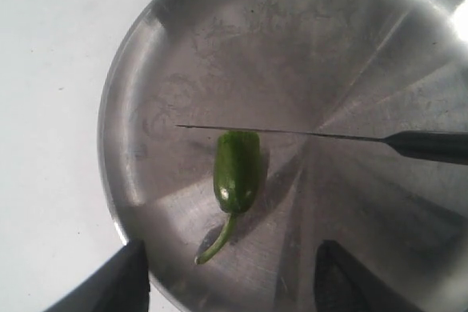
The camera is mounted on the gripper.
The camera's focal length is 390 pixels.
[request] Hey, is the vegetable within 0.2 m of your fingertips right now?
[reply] yes
